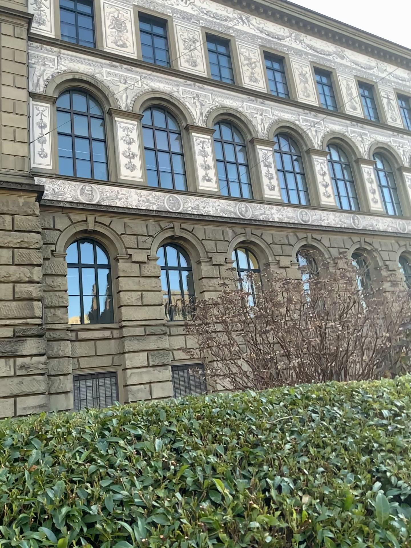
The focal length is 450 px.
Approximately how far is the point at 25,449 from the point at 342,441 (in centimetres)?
120

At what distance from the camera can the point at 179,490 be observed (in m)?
1.43

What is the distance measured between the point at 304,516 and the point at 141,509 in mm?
490

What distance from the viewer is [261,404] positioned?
7.13ft

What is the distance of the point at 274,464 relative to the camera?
165 cm

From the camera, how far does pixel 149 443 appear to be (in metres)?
1.68

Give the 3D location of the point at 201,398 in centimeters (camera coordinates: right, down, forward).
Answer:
(-2, 65, 227)

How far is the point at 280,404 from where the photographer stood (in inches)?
85.9

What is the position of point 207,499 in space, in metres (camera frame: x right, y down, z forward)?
(0.01, 0.72, 1.42)

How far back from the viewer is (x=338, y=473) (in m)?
1.61

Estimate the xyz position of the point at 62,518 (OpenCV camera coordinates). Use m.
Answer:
(-0.39, 0.69, 1.26)

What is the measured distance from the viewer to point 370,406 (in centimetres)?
219

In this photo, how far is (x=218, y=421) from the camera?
1.92m

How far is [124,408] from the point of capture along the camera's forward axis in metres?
2.08
